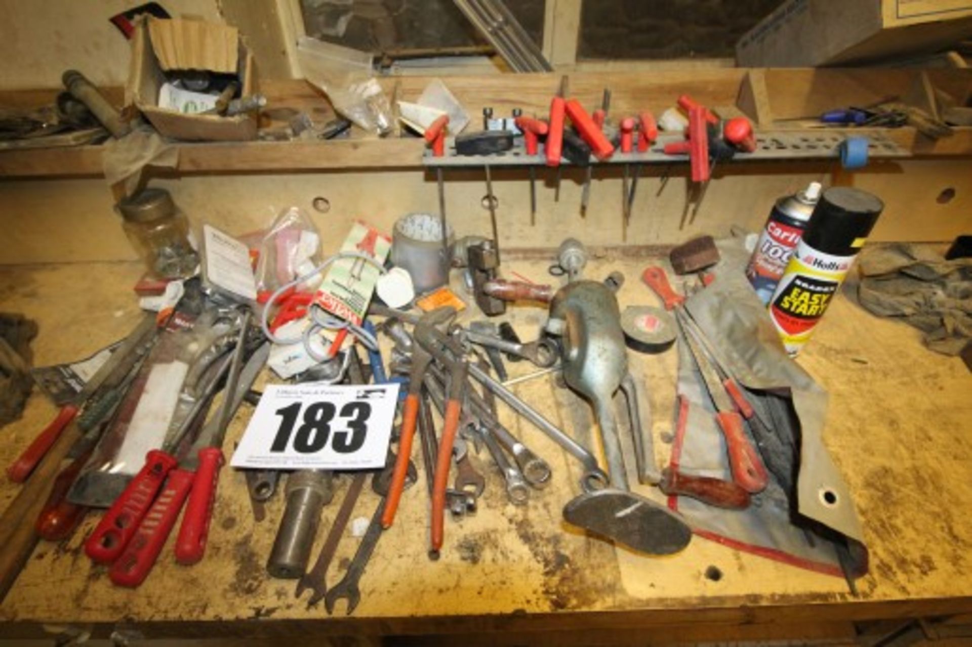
the tool handle grip at pixel (443,473) end-to-end length - 15.5 cm
the aerosol spray can at pixel (822,262) physical width - 6.2 cm
direct distance the tool handle grip at pixel (443,473)–the plastic packaging at pixel (154,404) - 35.9 cm
the plastic packaging at pixel (154,404)_width - 9.4 cm
